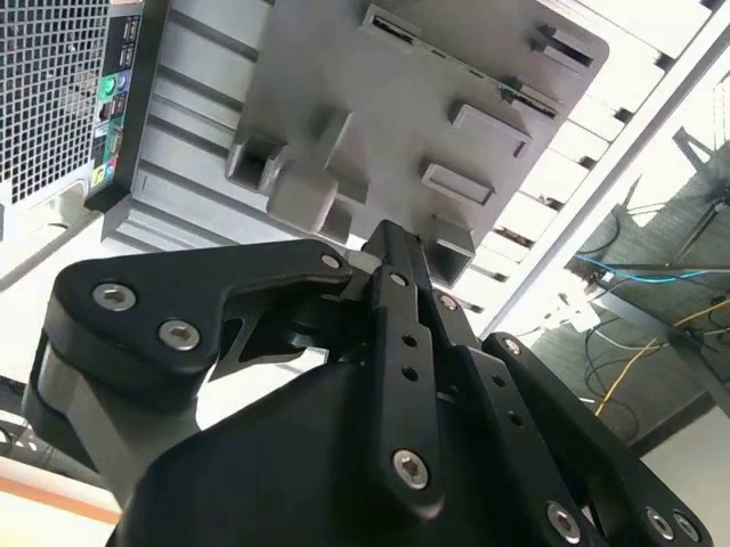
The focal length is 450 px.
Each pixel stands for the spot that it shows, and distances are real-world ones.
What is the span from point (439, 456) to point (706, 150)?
4.588 ft

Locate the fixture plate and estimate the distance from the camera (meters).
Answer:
(376, 103), 0.327 meters

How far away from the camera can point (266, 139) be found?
346mm

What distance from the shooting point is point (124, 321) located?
0.234 ft

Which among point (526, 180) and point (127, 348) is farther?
point (526, 180)

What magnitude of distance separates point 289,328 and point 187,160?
301 millimetres

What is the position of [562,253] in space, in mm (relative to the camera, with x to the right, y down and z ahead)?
(172, -14, 388)

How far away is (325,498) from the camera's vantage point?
0.064m

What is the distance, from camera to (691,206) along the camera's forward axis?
3.954ft

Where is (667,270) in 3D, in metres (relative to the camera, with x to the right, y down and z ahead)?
(0.783, 0.002, 1.150)

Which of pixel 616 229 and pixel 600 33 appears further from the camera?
pixel 616 229

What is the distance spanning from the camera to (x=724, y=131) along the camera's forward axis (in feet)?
3.608

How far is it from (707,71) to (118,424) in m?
0.396

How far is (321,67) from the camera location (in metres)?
0.318

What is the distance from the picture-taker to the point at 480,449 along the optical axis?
8.4 cm

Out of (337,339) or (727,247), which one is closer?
(337,339)

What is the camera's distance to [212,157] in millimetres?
363

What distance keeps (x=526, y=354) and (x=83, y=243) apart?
1.039ft
